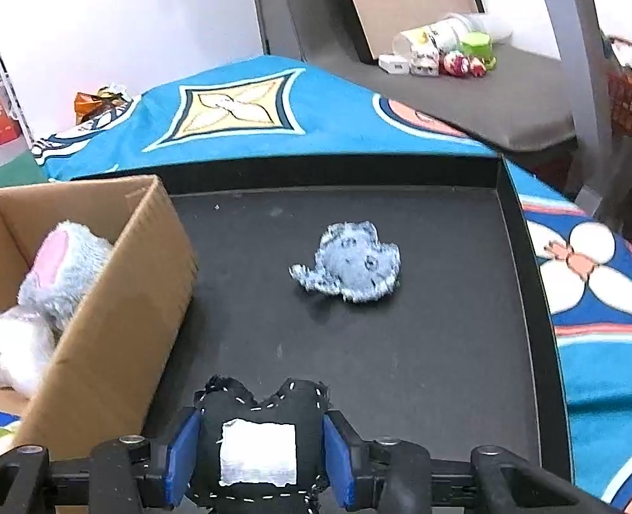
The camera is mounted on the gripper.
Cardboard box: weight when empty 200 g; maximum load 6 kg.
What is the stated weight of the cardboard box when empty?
200 g

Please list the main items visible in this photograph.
Cardboard box, plush toys, black tray, patterned cloth, gripper

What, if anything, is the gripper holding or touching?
The gripper is holding a black fabric item with light stitching and a white patch.

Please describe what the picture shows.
A gripper holds a black stitched fabric item above a black tray containing a small grey-blue plush toy, with an open cardboard box to the left and a colourful patterned cloth beneath.

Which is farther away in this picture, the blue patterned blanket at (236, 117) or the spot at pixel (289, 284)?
The blue patterned blanket at (236, 117).

